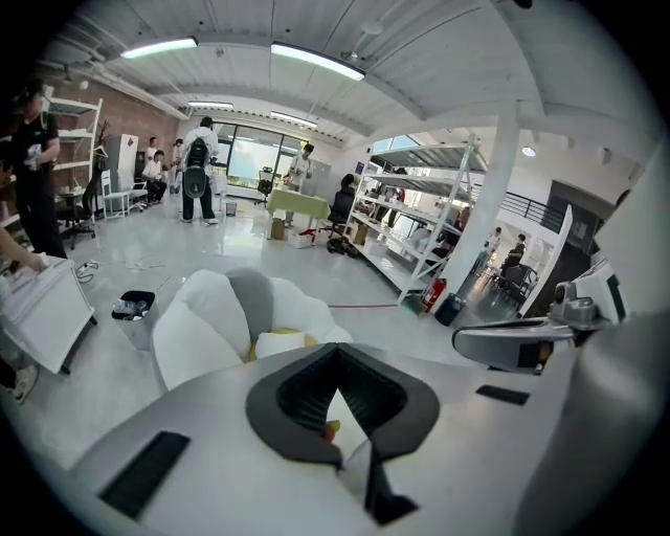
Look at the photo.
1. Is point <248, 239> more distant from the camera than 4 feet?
yes
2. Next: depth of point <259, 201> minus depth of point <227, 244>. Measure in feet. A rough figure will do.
By about 10 feet.
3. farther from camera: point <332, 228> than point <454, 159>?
yes
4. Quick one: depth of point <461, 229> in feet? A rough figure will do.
I'd estimate 5 feet.
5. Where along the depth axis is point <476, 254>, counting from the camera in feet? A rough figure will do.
Its depth is about 5 feet.
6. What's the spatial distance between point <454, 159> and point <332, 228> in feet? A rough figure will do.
8 feet or so.
